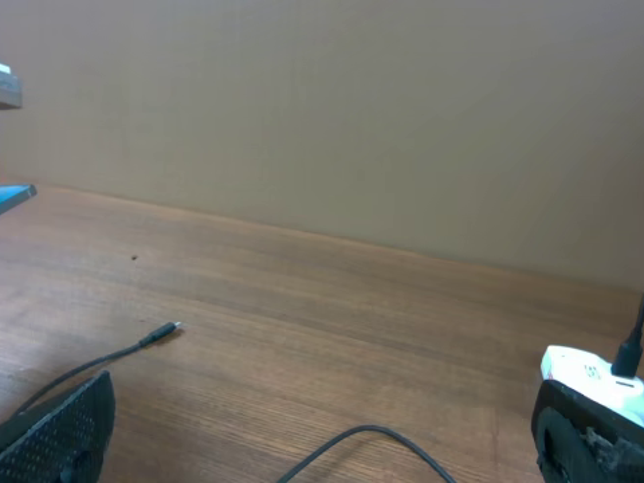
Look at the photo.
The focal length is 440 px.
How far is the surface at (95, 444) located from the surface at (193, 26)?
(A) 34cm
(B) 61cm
(B) 61cm
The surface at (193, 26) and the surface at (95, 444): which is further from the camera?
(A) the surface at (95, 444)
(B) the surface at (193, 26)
(B) the surface at (193, 26)
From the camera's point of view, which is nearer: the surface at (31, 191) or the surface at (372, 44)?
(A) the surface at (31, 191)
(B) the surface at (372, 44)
(A) the surface at (31, 191)
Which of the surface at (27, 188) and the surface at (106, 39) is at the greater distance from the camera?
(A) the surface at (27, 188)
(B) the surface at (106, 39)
(B) the surface at (106, 39)
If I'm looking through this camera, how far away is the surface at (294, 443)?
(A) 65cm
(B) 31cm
(B) 31cm
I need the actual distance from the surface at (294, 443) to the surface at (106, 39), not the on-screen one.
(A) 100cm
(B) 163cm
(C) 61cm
(C) 61cm
